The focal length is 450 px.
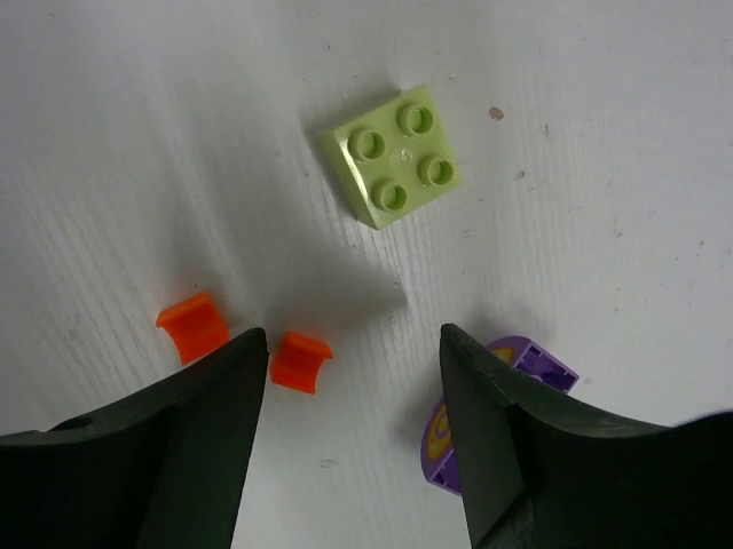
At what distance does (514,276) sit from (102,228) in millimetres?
143

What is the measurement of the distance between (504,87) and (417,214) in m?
0.05

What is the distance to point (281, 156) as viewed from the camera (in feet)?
0.45

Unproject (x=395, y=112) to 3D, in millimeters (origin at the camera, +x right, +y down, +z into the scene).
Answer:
(7, -46, 126)

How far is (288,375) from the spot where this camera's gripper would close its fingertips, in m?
0.03

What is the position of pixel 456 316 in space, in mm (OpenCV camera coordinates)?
(34, 15, 174)

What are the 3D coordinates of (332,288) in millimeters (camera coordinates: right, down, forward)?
(-12, 4, 155)

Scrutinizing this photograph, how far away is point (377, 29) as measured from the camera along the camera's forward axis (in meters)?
0.14

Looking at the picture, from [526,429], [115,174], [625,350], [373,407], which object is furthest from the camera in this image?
[625,350]

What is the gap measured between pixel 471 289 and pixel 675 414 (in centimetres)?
15.1

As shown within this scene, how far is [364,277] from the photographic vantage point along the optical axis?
0.16 meters

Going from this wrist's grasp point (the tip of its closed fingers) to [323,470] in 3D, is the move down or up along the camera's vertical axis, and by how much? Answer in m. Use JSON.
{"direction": "down", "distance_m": 0.056}

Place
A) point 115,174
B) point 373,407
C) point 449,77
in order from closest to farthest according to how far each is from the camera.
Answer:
point 115,174 < point 449,77 < point 373,407

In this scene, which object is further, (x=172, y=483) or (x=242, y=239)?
(x=242, y=239)

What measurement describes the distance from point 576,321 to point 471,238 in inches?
2.66

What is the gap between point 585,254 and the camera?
0.18 meters

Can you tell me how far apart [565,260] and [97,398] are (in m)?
0.18

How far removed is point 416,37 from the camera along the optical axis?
5.52 inches

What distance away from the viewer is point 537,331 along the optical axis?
0.19 m

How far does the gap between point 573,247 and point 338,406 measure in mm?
113

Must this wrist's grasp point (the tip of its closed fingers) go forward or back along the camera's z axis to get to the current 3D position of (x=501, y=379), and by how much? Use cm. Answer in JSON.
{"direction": "back", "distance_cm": 5.4}

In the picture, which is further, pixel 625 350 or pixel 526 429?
pixel 625 350

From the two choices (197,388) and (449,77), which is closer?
(197,388)

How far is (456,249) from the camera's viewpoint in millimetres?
166

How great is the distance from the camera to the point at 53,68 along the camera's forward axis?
115 mm

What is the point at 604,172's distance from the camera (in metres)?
0.18

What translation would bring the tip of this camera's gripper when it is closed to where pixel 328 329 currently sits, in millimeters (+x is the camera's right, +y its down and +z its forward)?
(-9, -1, 10)
